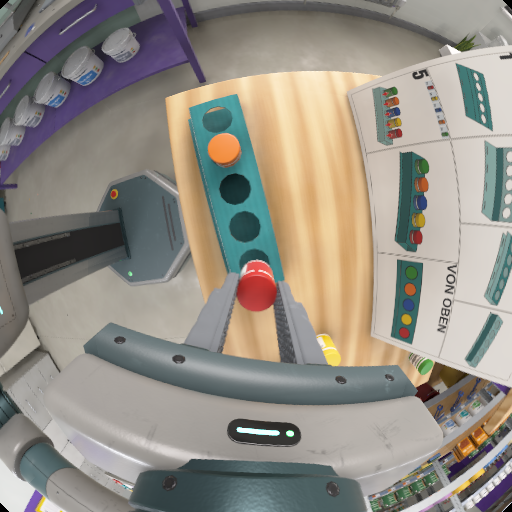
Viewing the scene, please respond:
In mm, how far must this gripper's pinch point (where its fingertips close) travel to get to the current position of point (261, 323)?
151

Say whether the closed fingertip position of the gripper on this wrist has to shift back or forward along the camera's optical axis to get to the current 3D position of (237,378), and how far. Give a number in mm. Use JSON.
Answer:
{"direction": "back", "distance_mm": 145}

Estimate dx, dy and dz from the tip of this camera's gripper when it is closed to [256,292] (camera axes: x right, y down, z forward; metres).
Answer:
(0.000, 0.001, -0.015)

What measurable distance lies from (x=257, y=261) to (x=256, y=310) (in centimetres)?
6.0

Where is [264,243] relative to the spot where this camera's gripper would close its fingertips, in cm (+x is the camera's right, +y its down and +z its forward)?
(1.0, -4.7, 6.3)

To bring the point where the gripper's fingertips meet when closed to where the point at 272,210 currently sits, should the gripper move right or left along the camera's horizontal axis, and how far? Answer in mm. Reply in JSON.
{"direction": "right", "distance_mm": 23}

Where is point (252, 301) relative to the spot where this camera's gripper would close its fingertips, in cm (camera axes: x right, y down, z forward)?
(-0.4, 1.0, -1.3)

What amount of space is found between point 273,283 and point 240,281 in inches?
1.16

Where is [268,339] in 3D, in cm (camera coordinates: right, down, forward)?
(2.1, 14.1, 34.2)

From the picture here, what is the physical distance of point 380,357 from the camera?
356 millimetres

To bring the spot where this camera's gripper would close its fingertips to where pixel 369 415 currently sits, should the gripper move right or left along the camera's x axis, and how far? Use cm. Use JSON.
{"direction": "right", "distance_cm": 3.5}

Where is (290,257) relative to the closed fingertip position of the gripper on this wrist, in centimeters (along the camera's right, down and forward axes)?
(5.0, -3.0, 10.4)

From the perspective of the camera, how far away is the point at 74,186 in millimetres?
1078

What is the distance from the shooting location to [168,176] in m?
1.049

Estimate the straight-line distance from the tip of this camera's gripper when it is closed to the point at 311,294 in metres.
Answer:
0.148

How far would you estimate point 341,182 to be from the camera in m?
0.284

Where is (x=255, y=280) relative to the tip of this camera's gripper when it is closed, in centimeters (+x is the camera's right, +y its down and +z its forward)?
(-0.1, -1.0, -1.7)

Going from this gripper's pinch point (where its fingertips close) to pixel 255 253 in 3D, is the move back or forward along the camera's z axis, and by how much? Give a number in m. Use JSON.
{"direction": "forward", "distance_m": 0.101}

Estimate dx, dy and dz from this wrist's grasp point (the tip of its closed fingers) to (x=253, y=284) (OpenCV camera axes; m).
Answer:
(-0.003, -0.006, -0.017)

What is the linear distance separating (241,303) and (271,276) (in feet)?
0.128
